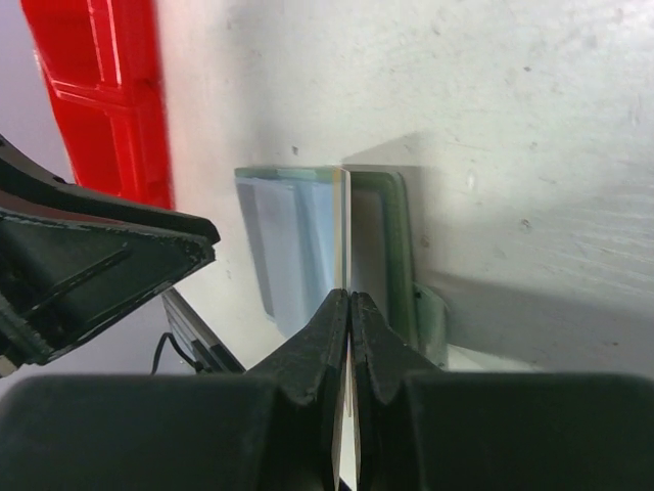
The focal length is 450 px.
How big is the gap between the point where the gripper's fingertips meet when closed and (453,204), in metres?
0.047

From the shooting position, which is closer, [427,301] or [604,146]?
[604,146]

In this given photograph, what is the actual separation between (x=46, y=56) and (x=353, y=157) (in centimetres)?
36.7

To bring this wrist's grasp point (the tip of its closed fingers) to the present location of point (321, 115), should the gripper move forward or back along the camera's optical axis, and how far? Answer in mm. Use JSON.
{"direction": "forward", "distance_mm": 43}

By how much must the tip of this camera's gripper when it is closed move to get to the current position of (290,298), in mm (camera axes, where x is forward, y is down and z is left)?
(111, 13, 28)

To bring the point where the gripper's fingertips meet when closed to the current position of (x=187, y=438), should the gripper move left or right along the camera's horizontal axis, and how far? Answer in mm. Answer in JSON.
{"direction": "left", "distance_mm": 17}

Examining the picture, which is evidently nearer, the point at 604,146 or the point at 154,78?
the point at 604,146

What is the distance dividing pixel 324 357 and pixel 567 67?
3.31 inches

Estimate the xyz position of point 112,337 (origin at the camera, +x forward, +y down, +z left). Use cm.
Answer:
(76.1, 15.2, 35.5)

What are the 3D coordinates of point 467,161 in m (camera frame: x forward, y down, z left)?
(0.130, -0.025, -0.042)

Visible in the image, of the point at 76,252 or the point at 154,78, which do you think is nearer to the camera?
the point at 76,252

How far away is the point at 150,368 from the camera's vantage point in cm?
80.1

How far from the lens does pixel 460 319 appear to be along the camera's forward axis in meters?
0.152

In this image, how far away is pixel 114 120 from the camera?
0.409 m

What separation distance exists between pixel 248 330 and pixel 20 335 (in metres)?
0.210

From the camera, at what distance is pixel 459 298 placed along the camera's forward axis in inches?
5.89

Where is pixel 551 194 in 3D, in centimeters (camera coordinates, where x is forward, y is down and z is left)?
(10.9, -1.3, -5.7)

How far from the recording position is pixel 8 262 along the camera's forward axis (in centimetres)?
19.4

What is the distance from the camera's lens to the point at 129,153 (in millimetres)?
432

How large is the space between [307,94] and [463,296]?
0.112m

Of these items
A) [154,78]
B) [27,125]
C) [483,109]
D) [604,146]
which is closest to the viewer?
[604,146]

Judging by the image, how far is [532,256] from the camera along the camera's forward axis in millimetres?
119

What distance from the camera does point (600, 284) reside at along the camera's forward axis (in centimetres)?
10.4

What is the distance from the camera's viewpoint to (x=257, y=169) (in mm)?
269

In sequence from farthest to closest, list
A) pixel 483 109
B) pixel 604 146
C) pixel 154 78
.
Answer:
pixel 154 78 > pixel 483 109 > pixel 604 146

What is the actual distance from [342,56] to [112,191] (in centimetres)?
38.5

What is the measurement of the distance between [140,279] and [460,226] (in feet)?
0.482
